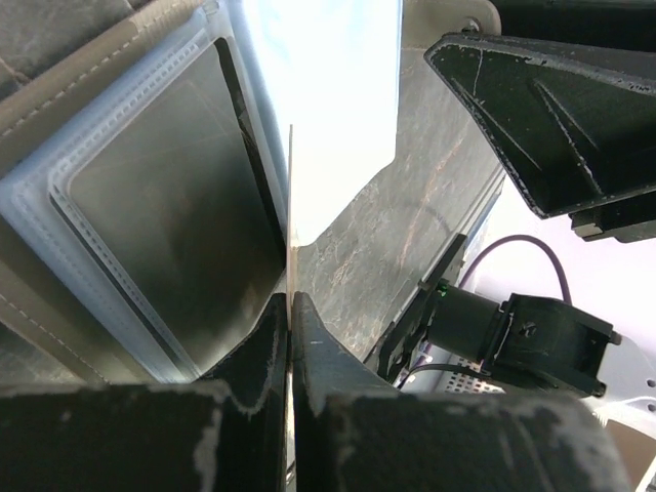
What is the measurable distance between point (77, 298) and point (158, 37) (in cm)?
6.1

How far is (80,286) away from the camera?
8.5 centimetres

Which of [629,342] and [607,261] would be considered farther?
[607,261]

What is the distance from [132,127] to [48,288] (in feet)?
0.124

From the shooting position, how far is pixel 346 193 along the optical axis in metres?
0.184

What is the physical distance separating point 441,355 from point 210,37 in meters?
0.412

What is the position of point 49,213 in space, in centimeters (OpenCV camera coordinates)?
(-4.8, -0.6, 7.3)

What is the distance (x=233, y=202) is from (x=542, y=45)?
112 mm

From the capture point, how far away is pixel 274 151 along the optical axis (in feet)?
0.429

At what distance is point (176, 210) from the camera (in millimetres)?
100

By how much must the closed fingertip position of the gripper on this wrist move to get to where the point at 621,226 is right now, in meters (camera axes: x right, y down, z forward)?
(0.122, -0.027, 0.024)

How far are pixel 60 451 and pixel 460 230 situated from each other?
50.9 centimetres

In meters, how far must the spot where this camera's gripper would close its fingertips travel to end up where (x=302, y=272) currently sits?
0.055

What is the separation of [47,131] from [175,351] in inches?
2.48

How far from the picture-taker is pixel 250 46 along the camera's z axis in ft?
0.356

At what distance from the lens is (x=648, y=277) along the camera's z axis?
24.85 inches

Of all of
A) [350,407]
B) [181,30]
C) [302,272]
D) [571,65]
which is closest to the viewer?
[350,407]

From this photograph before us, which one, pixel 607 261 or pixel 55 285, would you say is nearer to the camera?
pixel 55 285

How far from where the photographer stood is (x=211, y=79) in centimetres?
10.0

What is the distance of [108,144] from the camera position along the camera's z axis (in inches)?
3.13

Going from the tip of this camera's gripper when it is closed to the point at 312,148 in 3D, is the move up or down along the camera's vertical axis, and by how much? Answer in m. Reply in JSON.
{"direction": "up", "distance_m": 0.051}

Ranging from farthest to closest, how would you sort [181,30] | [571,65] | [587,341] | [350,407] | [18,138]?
1. [587,341]
2. [571,65]
3. [181,30]
4. [18,138]
5. [350,407]

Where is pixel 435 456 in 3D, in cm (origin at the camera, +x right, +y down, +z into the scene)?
(0.7, 1.4, 3.1)

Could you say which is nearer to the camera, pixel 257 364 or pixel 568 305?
pixel 257 364

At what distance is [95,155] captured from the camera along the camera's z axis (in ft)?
0.255

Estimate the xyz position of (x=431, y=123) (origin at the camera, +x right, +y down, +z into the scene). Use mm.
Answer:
(66, -79, 291)

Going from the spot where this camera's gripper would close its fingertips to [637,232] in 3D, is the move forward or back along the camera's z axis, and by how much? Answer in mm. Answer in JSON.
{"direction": "forward", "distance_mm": 23}
